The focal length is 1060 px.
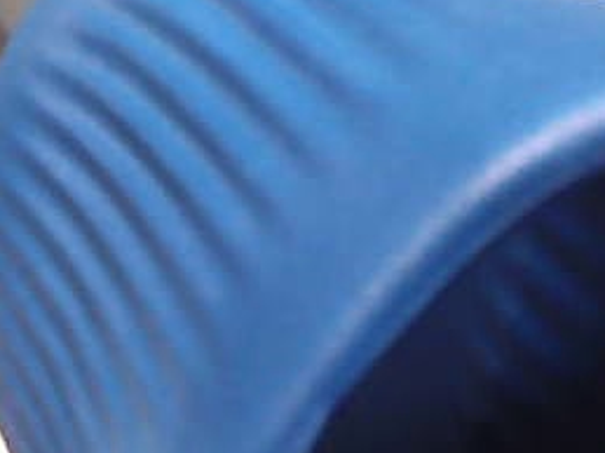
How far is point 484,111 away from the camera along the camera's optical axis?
88 millimetres

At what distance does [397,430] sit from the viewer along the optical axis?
18.5 cm

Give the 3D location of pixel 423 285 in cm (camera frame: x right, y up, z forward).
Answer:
(0.9, -0.4, 8.0)

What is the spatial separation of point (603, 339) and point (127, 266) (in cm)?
9.7

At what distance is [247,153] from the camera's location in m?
0.101

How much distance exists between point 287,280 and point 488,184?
0.060 ft

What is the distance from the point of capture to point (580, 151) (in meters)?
0.083

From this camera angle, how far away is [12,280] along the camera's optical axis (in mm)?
122

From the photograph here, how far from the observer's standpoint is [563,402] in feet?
0.593

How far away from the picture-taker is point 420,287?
0.264ft

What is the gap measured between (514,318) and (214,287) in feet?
0.315

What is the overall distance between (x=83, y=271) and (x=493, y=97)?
1.84 inches

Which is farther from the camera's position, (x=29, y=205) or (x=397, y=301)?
(x=29, y=205)

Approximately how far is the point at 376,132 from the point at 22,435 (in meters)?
0.055

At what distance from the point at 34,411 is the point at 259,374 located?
0.135 feet

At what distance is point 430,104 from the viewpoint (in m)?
0.092

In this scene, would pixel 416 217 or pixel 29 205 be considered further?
pixel 29 205

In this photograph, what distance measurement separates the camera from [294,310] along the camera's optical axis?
85mm

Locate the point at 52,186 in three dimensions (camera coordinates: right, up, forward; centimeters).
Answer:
(-2.8, 0.5, 11.9)

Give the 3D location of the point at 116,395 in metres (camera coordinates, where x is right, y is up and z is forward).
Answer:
(-0.018, -0.016, 0.099)

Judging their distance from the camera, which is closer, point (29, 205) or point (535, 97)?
point (535, 97)
